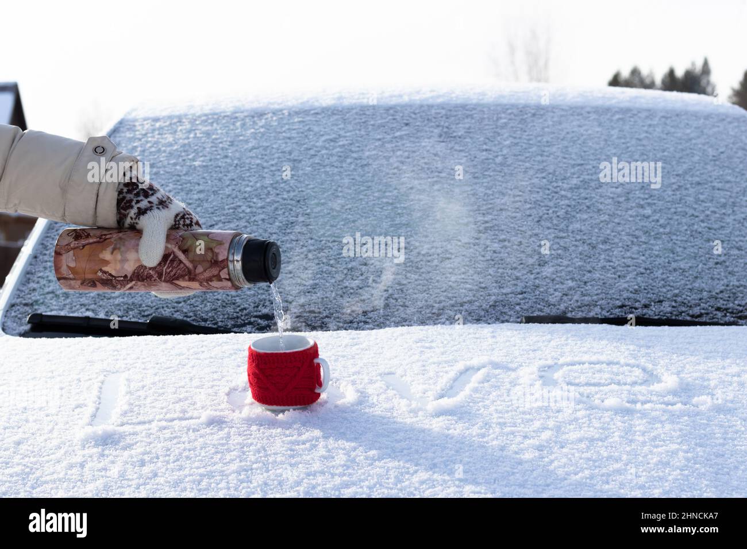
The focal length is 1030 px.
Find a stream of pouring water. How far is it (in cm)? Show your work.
Pixel: (278, 313)
Opposite edges: (273, 282), (283, 350)
Apparent size = sqrt((283 - 273)^2 + (350 - 282)^2) = 69 px
Actual size: about 9.5 cm
Distance from the camera = focal length * actual size / apparent size = 1030 * 9.5 / 69 = 141.8 cm
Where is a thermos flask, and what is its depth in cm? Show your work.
Pixel: (176, 265)
Opposite edges: (54, 260), (278, 262)
Apparent size = sqrt((278 - 54)^2 + (262 - 260)^2) = 224 px
Actual size: about 26.5 cm
Distance from the camera = focal length * actual size / apparent size = 1030 * 26.5 / 224 = 121.9 cm
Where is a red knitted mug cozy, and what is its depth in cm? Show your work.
Pixel: (284, 377)
Opposite edges: (249, 377), (321, 377)
Apparent size = 321 - 249 = 72 px
Actual size: about 8.5 cm
Distance from the camera = focal length * actual size / apparent size = 1030 * 8.5 / 72 = 121.6 cm
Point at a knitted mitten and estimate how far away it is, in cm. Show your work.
Pixel: (151, 219)
Opposite edges: (130, 174), (187, 295)
Apparent size = sqrt((187 - 130)^2 + (295 - 174)^2) = 134 px
Actual size: about 16.0 cm
Distance from the camera = focal length * actual size / apparent size = 1030 * 16.0 / 134 = 123.0 cm
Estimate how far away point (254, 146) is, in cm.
174.6
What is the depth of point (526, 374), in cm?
126.8
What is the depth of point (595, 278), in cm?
151.8
